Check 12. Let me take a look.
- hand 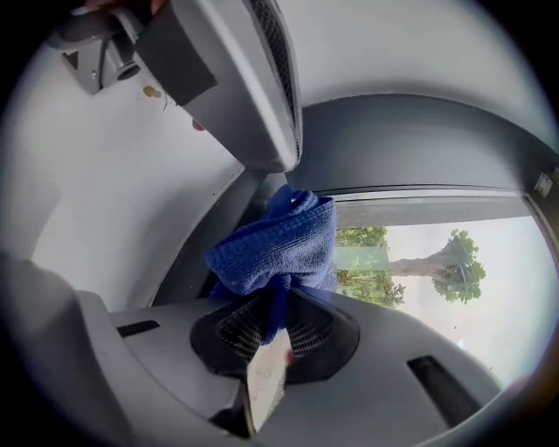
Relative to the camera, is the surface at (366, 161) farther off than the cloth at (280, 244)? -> yes
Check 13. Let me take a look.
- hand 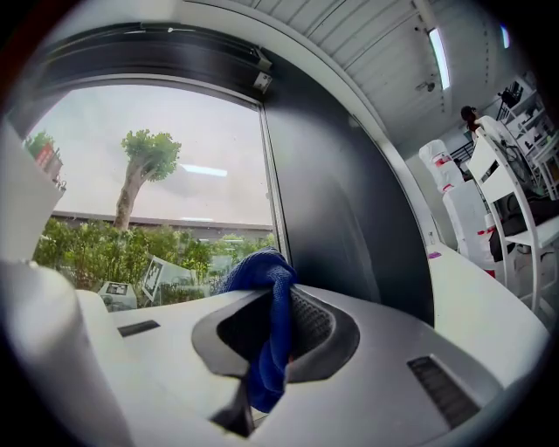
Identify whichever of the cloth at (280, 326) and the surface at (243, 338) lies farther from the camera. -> That's the cloth at (280, 326).
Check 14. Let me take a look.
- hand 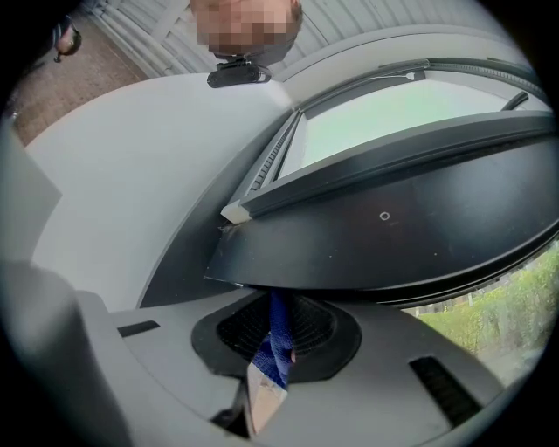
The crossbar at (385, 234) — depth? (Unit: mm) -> Its depth is about 52 millimeters.
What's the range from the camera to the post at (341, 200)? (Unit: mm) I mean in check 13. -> I'd estimate 110 millimeters.
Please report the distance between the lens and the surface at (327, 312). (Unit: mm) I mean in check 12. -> 60 millimeters or so.
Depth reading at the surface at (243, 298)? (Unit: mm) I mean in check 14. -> Depth: 81 millimeters.
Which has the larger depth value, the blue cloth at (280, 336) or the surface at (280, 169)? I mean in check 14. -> The surface at (280, 169) is further.
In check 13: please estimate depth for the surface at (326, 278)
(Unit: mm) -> It's about 111 millimeters away.
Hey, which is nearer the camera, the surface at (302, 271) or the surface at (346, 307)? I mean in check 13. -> That's the surface at (346, 307).
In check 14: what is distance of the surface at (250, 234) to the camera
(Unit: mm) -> Close to 123 millimeters.
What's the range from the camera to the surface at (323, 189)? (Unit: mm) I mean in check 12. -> The camera is 181 millimeters from the surface at (323, 189).
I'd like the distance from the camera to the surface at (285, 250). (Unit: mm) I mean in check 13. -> It's about 149 millimeters away.
